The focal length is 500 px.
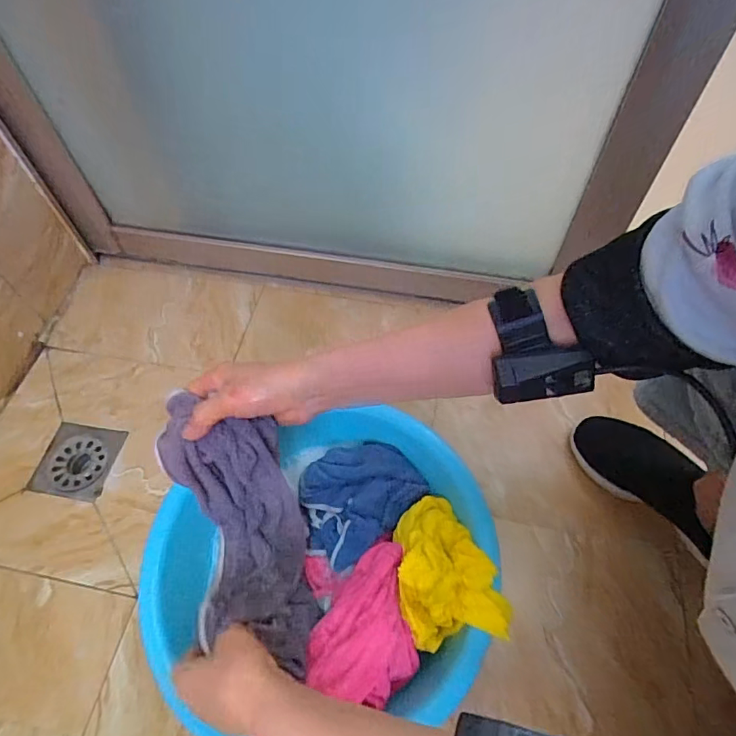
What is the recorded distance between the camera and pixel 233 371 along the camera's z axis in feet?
1.341

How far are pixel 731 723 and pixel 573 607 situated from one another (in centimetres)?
16.1

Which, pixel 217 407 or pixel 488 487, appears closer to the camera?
pixel 217 407

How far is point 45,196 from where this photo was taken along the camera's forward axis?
712 mm

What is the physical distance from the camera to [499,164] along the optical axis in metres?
0.679

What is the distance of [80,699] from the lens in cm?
51.5

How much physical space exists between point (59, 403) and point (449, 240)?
0.618m

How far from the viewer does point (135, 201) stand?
2.323ft

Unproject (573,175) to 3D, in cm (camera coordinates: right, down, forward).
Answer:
(29.2, -27.5, 70.2)

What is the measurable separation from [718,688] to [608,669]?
0.102 meters

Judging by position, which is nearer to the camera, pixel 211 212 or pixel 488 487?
pixel 488 487

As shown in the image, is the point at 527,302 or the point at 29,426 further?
the point at 29,426

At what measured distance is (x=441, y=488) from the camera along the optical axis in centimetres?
54.2

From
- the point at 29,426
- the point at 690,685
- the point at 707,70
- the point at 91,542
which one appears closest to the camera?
the point at 707,70

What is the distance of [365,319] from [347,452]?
258 millimetres

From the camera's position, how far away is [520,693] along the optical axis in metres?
0.506

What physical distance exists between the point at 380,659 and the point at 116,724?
29.5 centimetres

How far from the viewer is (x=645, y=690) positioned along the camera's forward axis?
49.7 cm

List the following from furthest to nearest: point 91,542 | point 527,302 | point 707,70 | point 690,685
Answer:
point 91,542 → point 690,685 → point 707,70 → point 527,302

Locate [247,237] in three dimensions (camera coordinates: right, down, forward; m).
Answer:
(-0.177, -0.193, 0.732)

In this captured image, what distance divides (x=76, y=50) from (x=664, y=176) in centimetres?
64.4

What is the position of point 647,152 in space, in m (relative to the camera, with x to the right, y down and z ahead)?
(0.281, -0.217, 0.495)

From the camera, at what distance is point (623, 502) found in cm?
60.2
